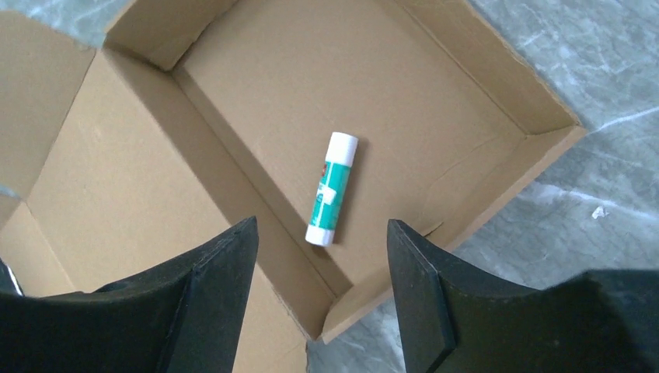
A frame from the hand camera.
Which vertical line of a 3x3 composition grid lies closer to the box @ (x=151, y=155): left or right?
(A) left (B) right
A
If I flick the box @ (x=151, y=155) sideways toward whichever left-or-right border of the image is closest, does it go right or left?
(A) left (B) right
A
